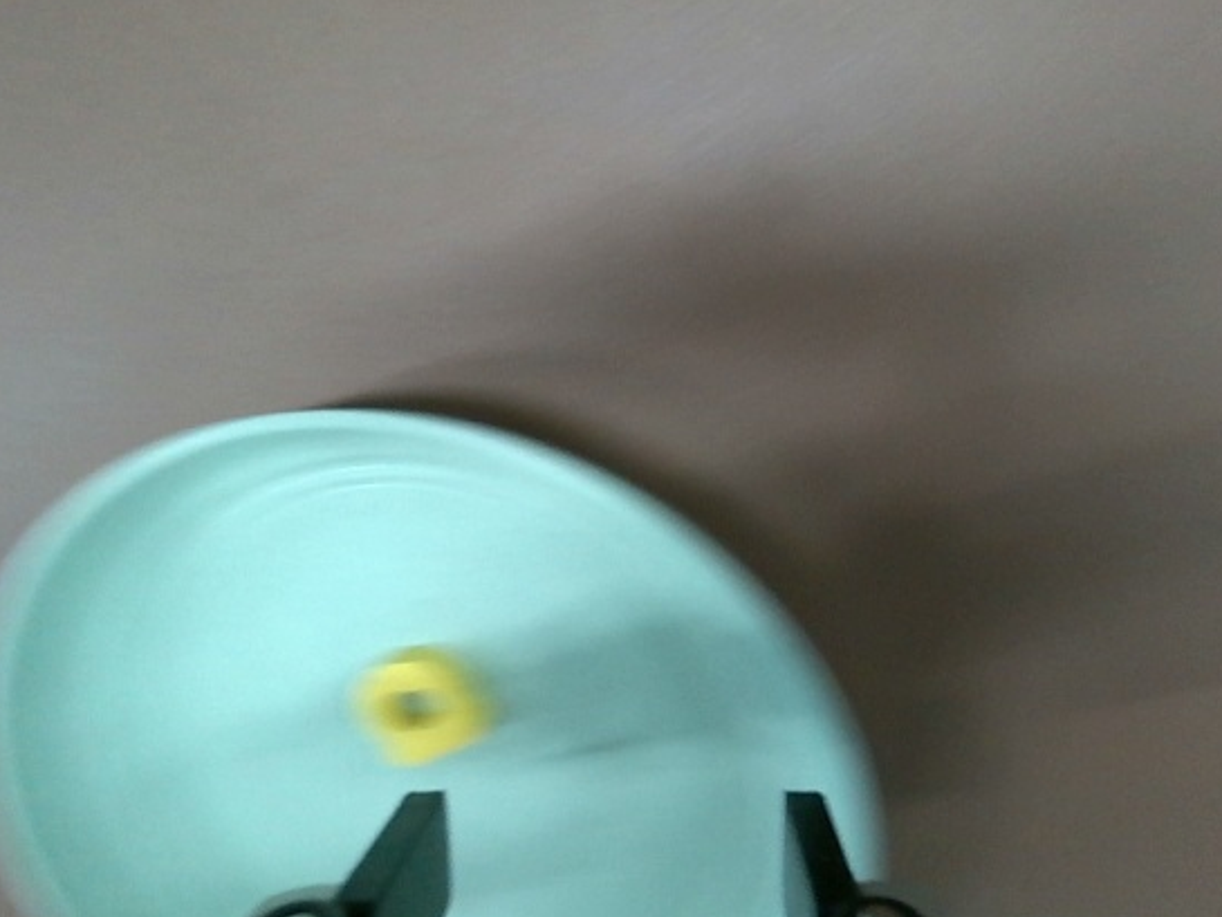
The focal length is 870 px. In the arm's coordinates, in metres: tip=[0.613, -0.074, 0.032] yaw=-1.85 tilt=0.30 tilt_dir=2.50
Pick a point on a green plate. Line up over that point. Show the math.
Green plate: pixel (146, 563)
Going straight down, the gripper lands at: (637, 728)
Error right in the picture ~ -0.108 m
Error up in the picture ~ 0.039 m
Picture right, in the arm's axes = (cos(yaw), sin(yaw)) = (cos(-1.85), sin(-1.85)) = (-0.276, -0.961)
Picture up, in the arm's axes = (-sin(yaw), cos(yaw)) = (0.961, -0.276)
Move = error right * picture right + error up * picture up = -0.108 * (-0.276, -0.961) + 0.039 * (0.961, -0.276) = (0.067, 0.093) m
Target = tip + move = (0.613, -0.074) + (0.067, 0.093) = (0.680, 0.019) m
Distance to move = sqrt(0.067**2 + 0.093**2) = 0.115 m
Lined up already (within 0.02 m)? 0.115 >= 0.02, so no
